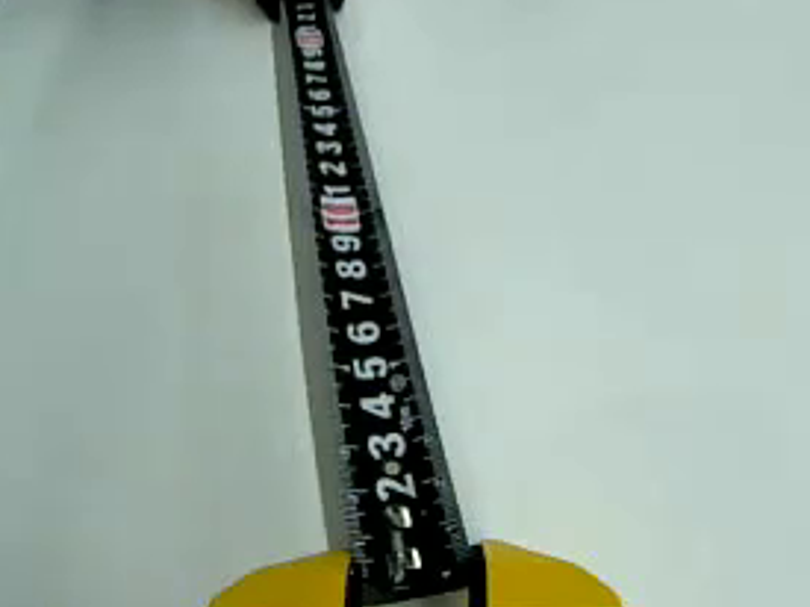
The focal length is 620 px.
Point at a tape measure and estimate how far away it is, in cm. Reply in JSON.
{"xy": [381, 446], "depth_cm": 13.3}
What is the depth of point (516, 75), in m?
0.243
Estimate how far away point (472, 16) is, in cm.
27.5
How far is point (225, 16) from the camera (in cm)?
27.7
